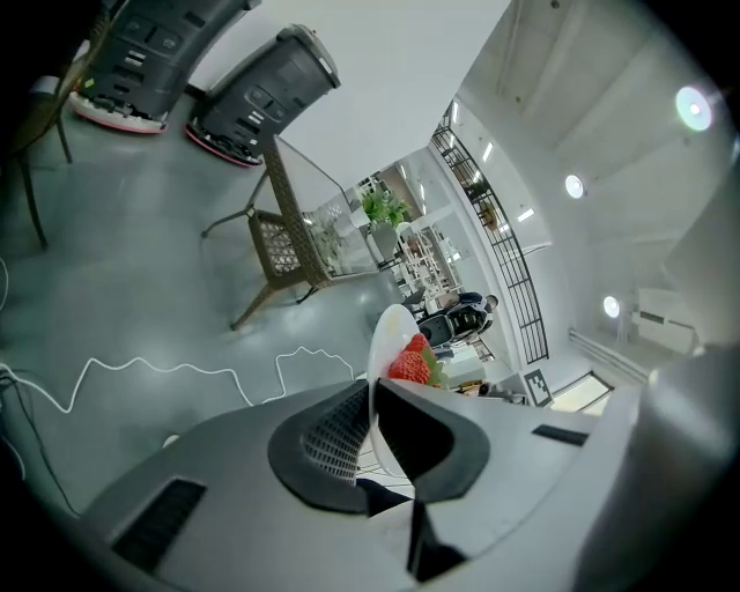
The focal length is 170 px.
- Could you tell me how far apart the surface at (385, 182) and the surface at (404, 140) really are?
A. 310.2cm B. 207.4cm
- A
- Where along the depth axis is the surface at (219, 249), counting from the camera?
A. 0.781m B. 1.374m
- A
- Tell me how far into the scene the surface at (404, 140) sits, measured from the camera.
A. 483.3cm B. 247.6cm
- B
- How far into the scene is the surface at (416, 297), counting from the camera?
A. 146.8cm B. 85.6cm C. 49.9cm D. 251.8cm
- D
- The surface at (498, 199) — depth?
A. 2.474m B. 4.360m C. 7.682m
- B
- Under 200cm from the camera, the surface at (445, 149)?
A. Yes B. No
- B
